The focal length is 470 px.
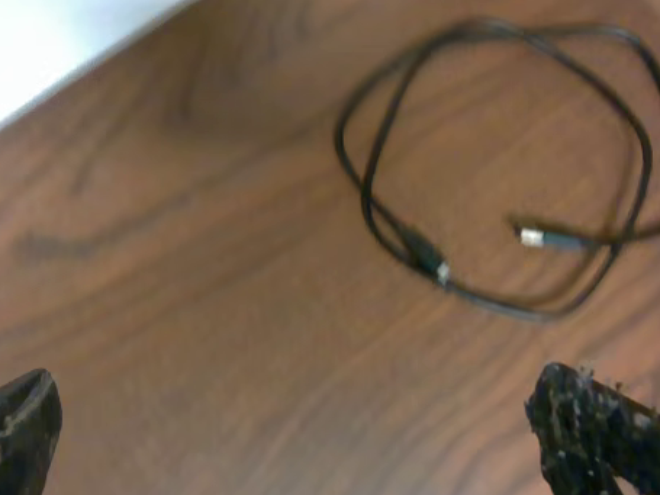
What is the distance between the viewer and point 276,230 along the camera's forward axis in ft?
0.858

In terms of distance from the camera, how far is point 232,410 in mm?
245

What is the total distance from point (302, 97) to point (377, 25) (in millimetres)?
65

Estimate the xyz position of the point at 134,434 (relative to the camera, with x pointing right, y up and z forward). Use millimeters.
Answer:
(-103, -98, 238)

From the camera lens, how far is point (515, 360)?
26.3cm

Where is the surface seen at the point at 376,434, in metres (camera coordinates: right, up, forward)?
(0.024, -0.098, 0.250)

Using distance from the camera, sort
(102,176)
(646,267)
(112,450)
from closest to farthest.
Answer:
(112,450) → (102,176) → (646,267)

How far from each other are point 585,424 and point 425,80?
23.8 centimetres

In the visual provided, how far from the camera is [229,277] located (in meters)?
0.255

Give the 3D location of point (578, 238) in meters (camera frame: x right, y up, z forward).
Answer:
(0.137, 0.005, 0.274)

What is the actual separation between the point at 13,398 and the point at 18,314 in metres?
0.201

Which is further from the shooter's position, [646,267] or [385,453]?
[646,267]

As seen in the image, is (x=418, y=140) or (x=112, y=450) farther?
(x=418, y=140)

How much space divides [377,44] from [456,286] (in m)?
0.150

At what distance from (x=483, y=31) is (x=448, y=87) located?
44 millimetres

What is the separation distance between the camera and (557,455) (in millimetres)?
91

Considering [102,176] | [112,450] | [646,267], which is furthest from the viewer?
[646,267]

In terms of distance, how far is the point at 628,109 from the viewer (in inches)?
11.43

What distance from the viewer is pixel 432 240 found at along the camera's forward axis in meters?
0.269

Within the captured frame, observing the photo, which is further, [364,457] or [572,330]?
[572,330]

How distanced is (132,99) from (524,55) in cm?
23.4

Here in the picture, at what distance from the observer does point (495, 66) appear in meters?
0.289

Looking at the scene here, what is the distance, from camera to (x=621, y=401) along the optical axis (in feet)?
0.262
